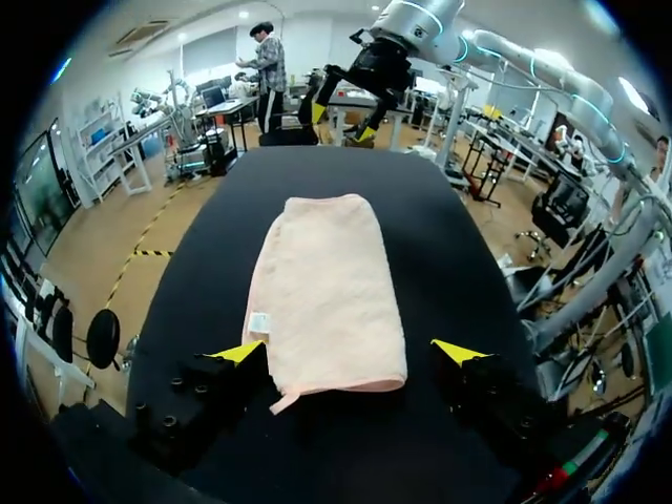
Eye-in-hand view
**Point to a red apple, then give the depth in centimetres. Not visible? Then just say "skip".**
skip

**Is the spot at pixel (446, 358) nearer the camera than the spot at pixel (424, 384) is? Return a boolean.**
true

**Can you tell how much farther the camera is from the spot at pixel (232, 112) than from the spot at pixel (317, 437)? Round it. Reply in plain English.**
130 cm.

